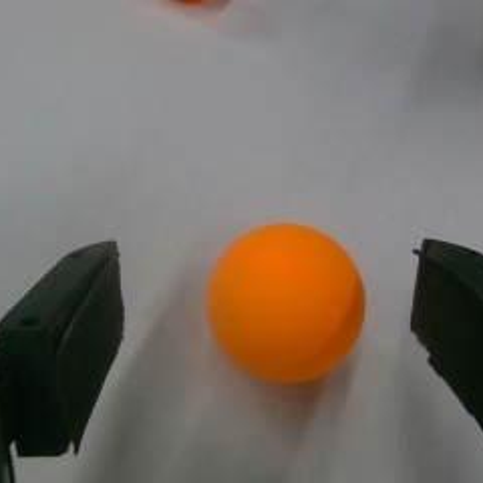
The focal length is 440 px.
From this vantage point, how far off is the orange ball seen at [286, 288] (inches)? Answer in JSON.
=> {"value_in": 3.9}
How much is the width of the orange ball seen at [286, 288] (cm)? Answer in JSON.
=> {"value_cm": 3.7}
